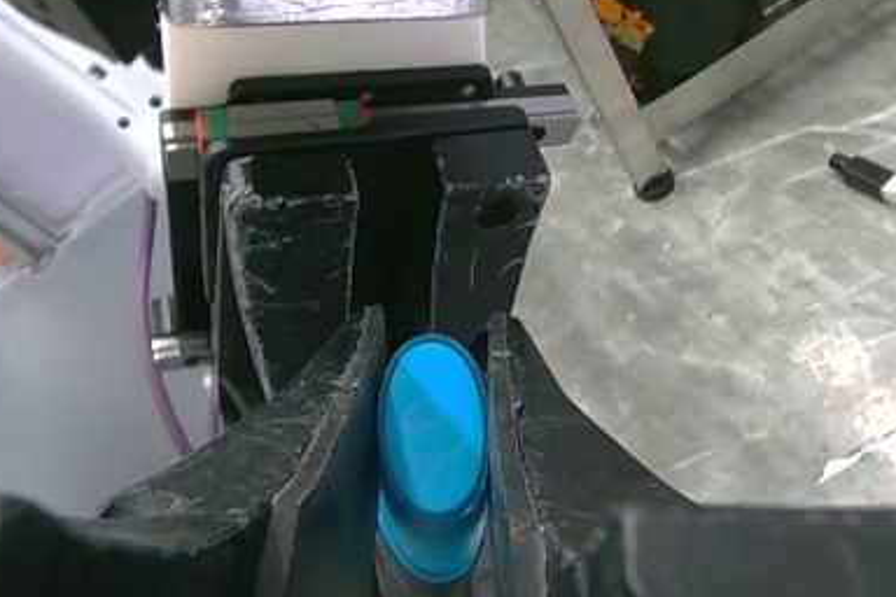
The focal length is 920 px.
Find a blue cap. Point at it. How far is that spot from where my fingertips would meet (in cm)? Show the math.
Where the fingertips would meet: pixel (435, 338), depth ≈ 14.9 cm
Blue cap: pixel (432, 416), depth ≈ 12.1 cm
Ahead = object depth − fingertip depth = 12.1 − 14.9 = -2.8 cm
Right of the fingertips ≈ 0.1 cm
Down from the fingertips ≈ 0.7 cm
Distance = √(ahead² + right² + down²) = √((-2.8)² + 0.1² + 0.7²) = 2.9 cm
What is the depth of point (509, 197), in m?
0.17
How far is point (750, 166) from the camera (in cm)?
49.4
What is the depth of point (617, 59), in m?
0.45
